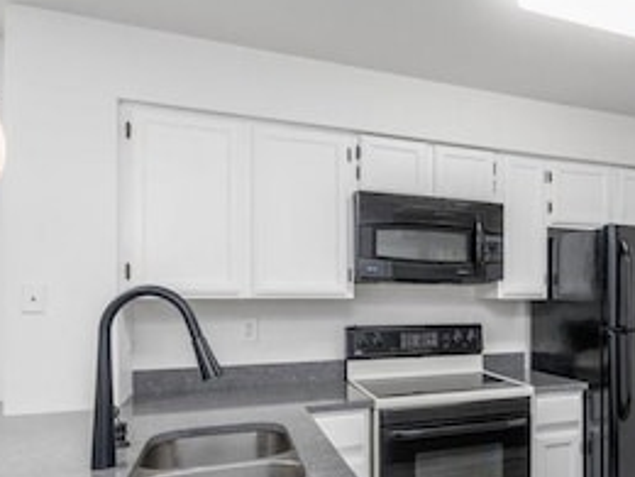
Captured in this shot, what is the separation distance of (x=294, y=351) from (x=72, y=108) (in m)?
1.31

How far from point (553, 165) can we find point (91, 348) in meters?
2.33

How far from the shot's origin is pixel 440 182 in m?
2.91

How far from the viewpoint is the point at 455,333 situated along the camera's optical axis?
9.69ft

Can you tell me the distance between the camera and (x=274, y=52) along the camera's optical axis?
2794mm

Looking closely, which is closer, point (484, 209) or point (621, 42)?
point (621, 42)

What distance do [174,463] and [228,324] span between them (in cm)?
104

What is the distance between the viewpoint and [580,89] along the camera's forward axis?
2820mm

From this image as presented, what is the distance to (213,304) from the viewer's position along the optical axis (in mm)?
2825

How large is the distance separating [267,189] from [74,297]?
84 cm

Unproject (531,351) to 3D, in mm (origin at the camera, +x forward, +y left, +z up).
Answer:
(3111, -1229, -644)

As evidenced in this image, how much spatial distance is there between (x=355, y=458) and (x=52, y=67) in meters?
1.89

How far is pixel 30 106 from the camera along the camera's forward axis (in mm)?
2591

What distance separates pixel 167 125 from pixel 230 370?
107 cm

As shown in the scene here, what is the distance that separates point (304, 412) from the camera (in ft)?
7.01

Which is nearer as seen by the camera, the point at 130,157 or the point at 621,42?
the point at 621,42

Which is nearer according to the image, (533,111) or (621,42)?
(621,42)

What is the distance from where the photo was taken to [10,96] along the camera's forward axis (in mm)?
2584

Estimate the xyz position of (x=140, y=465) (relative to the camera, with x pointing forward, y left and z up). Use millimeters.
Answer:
(1670, 435, -610)

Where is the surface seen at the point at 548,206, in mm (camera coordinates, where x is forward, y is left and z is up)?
(2994, -1263, 174)

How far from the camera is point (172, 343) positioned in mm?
2771
